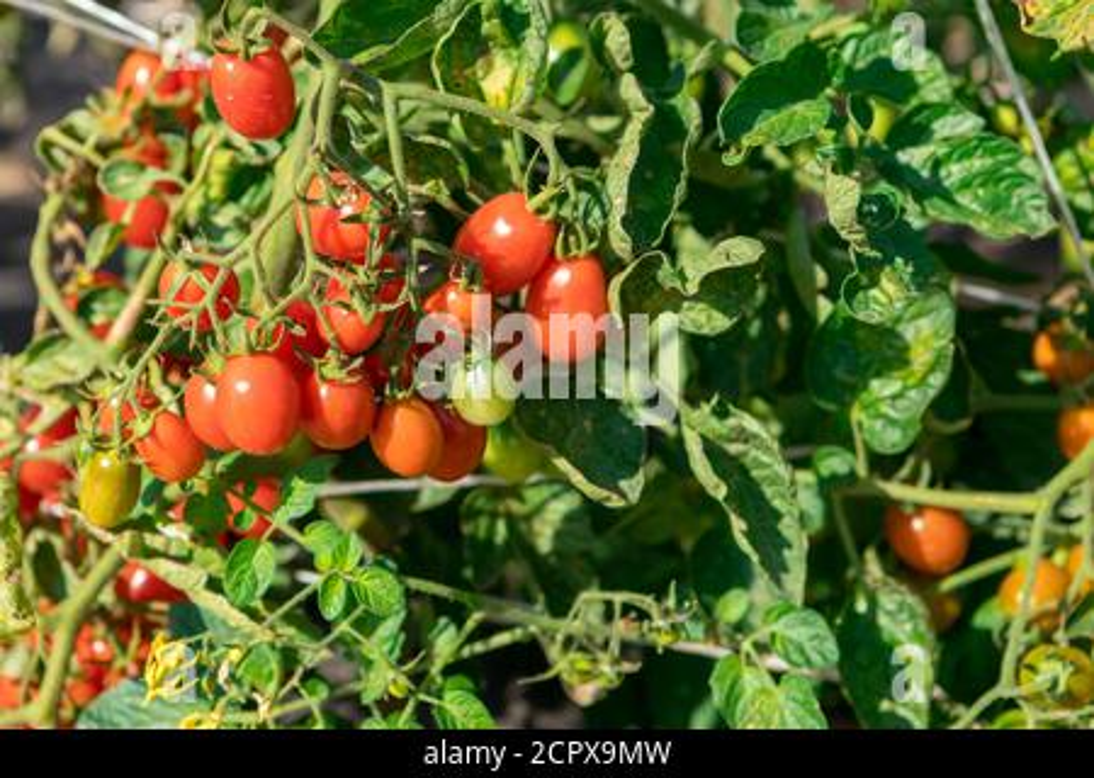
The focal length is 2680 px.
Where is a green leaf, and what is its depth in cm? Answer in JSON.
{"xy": [749, 489], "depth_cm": 103.6}
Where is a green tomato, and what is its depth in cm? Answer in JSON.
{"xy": [108, 489], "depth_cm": 97.4}
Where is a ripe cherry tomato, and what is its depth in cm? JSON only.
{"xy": [567, 307], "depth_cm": 94.5}
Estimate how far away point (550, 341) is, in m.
0.953
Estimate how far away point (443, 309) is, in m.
0.941
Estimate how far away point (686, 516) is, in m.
1.180
